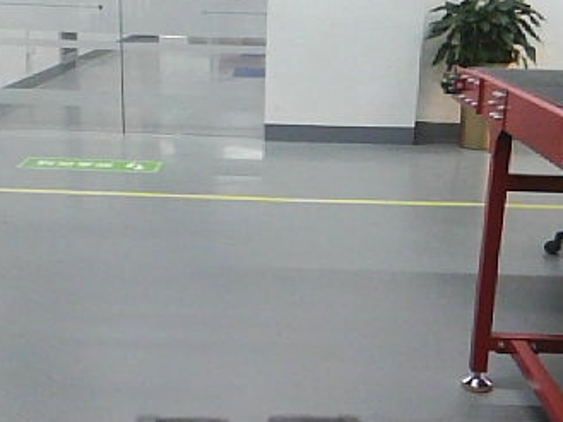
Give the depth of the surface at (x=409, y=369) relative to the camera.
224.3 centimetres
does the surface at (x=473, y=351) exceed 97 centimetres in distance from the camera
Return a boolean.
true
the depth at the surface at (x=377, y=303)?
269.0 centimetres
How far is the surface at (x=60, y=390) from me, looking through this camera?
205.0 centimetres
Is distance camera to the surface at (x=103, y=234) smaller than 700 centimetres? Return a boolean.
true
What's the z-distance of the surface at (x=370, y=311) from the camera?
262.5 centimetres
